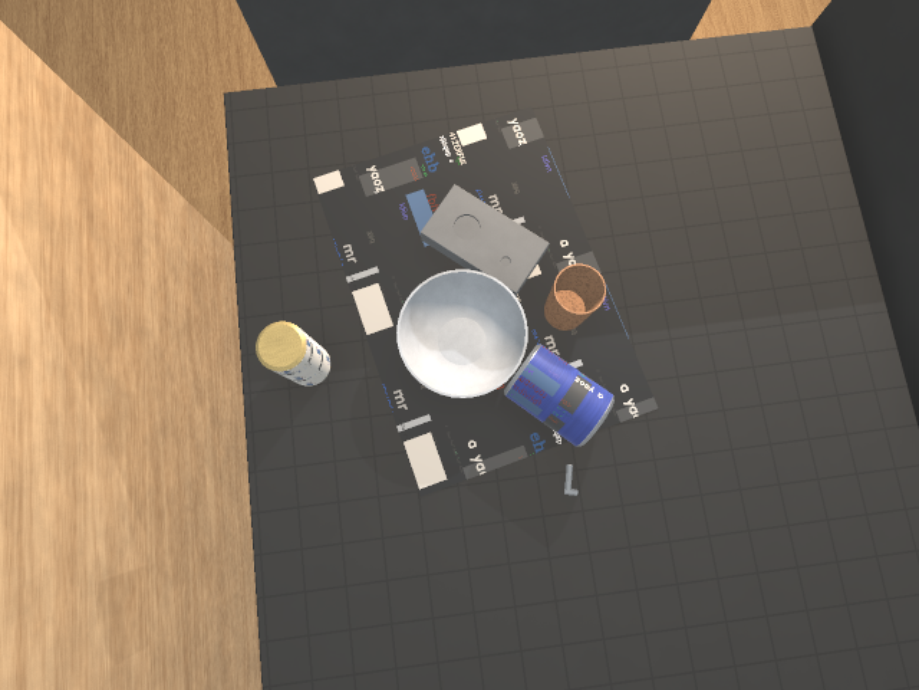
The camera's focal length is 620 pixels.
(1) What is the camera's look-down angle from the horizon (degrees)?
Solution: 79°
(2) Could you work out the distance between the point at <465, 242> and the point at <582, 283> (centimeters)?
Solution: 15.2 cm
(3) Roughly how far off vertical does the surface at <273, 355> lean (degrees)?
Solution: 89°
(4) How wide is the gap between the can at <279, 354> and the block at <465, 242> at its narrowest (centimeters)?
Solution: 18.7 cm
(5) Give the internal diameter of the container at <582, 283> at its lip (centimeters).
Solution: 5.4 cm
